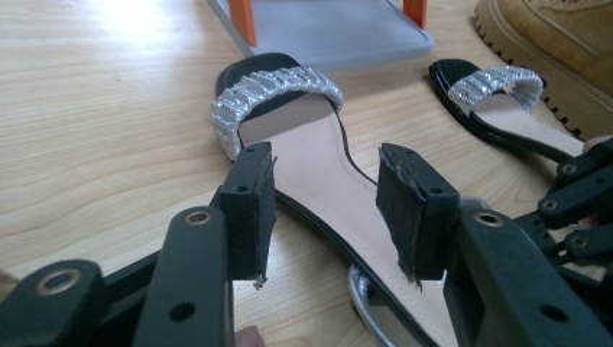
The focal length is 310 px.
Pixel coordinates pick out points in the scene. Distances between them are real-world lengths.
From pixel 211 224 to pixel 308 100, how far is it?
0.579ft

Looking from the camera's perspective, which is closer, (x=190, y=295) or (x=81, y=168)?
(x=190, y=295)

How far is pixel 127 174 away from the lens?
18.4 cm

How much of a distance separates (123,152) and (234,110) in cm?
7.4

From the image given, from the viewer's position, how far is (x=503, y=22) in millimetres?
416

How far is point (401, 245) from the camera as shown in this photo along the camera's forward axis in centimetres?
9.4

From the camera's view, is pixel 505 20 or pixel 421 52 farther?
pixel 505 20

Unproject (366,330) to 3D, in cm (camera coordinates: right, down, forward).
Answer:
(3.3, 8.7, 17.3)

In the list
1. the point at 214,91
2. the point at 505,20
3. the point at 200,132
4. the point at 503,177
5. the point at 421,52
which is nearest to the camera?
the point at 200,132

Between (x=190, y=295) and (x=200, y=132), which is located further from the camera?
(x=200, y=132)

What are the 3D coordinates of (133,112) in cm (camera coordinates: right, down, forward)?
(-11.6, -4.1, 21.0)

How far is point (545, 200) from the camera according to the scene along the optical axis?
164 millimetres

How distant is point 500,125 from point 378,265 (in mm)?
231

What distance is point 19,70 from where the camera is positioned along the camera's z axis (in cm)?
20.2

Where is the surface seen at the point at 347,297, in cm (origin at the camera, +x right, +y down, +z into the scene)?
(2.4, 7.1, 18.0)

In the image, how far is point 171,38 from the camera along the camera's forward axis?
0.861ft

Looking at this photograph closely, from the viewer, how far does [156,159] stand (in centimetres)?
19.4

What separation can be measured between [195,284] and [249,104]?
146 mm

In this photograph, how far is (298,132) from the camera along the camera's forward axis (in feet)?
0.71

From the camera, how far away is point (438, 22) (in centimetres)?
44.1

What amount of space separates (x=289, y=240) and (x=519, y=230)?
0.14 metres

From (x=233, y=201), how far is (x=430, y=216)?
1.96 inches

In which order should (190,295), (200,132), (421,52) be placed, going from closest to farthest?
(190,295) < (200,132) < (421,52)
